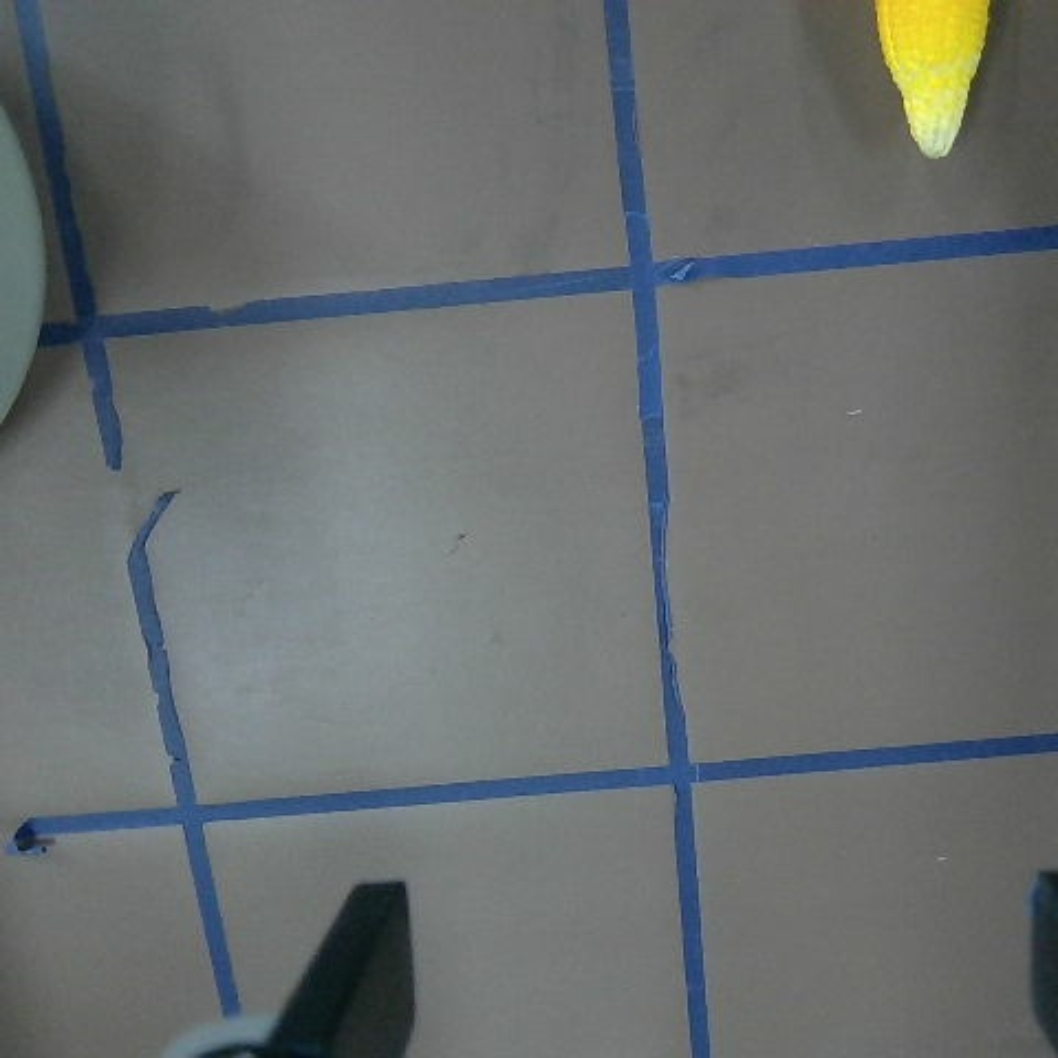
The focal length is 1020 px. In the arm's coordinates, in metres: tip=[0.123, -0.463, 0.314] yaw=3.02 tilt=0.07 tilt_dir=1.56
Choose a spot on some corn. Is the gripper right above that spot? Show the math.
Corn: pixel (931, 38)
Spot straight below the gripper: (664, 536)
Error right in the image ≈ 0.103 m
Error up in the image ≈ 0.199 m
Image right, in the arm's axes = (cos(yaw), sin(yaw)) = (cos(3.02), sin(3.02)) = (-0.993, 0.121)
Image up, in the arm's axes = (-sin(yaw), cos(yaw)) = (-0.121, -0.993)
Move = error right × image right + error up × image up = 0.103 × (-0.993, 0.121) + 0.199 × (-0.121, -0.993) = (-0.126, -0.185) m
Goal = tip + move = (0.123, -0.463) + (-0.126, -0.185) = (-0.003, -0.648) m
Length of the move = √((-0.126)² + (-0.185)²) = 0.224 m
Lined up (within 0.02 m)? 0.224 ≥ 0.02, so no
